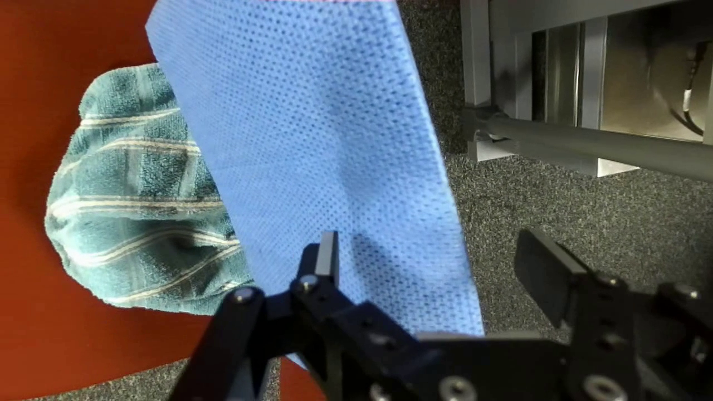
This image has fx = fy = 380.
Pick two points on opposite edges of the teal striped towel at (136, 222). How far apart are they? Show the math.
True size ≈ 25.4 cm
Edges: (81, 100), (177, 312)
Apparent size = √((177 − 81)² + (312 − 100)²) = 233 px
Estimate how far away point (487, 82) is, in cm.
84.0
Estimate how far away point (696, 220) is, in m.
1.187
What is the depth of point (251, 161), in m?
0.216
